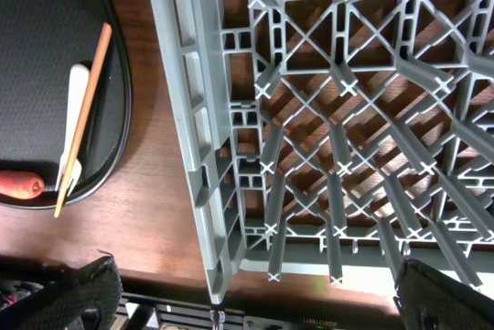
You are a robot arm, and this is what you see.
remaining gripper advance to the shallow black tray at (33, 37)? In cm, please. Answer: 24.1 cm.
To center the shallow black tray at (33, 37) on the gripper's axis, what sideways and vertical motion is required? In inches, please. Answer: 8.8 in left and 2.6 in up.
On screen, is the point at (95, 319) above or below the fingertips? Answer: Below.
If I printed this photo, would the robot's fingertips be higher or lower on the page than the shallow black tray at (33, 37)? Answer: Lower.
